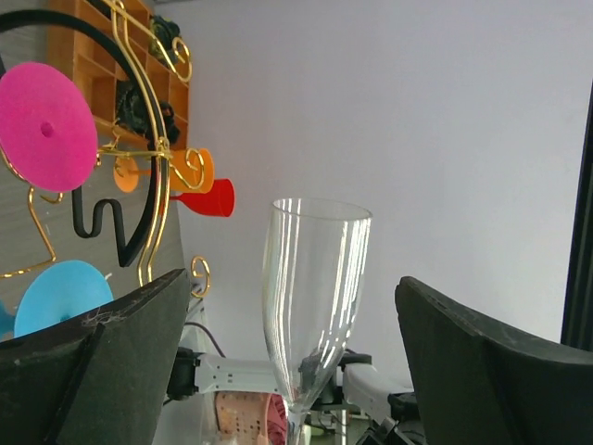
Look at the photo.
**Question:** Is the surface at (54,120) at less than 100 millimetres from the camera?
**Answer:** No.

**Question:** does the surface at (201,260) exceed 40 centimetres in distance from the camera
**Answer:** Yes.

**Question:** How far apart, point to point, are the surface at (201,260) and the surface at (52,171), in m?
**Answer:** 0.766 metres.

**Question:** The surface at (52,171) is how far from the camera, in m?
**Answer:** 0.222 metres.

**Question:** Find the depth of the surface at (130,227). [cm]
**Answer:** 72.6 centimetres.

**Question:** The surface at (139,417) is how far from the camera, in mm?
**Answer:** 88 millimetres.

